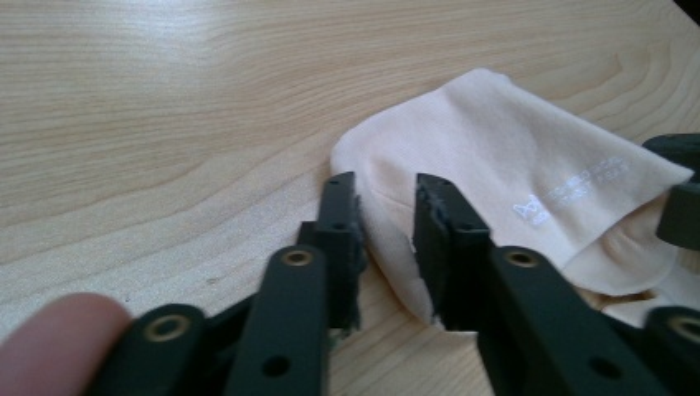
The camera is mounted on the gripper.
Between the soft sock at pixel <510, 165> and the point at <593, 42>, the distance is 18 centimeters.
Along the camera's viewing axis, the soft sock at pixel <510, 165> is 15 centimeters out.
Measured from the camera, the point at <661, 42> is 30 centimeters away.
The z-distance from the camera to the point at <253, 109> is 12 centimeters.
From the viewpoint of this photo, the point at <570, 149> is 15 centimeters away.
